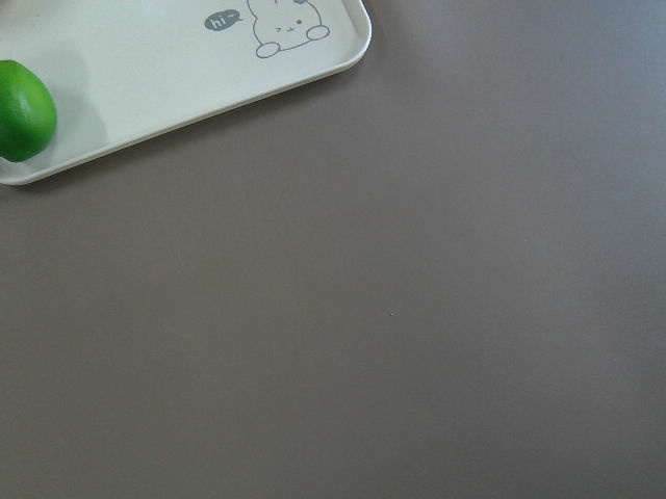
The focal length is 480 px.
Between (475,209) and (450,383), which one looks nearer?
(450,383)

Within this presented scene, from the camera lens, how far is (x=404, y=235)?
34.1cm

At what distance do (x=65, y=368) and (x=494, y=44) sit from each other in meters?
0.39

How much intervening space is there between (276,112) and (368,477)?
0.26 meters

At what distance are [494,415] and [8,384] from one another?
32.1cm

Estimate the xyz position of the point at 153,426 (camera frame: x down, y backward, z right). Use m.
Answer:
(0.113, -0.314, -0.117)

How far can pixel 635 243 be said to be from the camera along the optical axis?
0.34 metres

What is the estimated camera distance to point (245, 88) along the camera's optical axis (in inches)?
14.05

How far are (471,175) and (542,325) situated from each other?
0.381ft

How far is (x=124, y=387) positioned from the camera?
31.9cm

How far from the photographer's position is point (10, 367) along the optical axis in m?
0.32

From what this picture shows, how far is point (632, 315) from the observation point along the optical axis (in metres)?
0.33

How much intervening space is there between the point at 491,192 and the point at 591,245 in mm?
79

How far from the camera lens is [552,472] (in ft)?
1.02

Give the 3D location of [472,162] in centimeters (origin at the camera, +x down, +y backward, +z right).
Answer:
(-6.5, -35.3, 10.1)

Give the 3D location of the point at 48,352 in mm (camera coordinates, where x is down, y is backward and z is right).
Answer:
(67, -322, -190)

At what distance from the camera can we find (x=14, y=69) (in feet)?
1.05

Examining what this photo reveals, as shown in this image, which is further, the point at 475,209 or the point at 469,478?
the point at 475,209

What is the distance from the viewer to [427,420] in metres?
0.32

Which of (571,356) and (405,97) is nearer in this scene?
(571,356)

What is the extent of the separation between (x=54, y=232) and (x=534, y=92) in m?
0.36
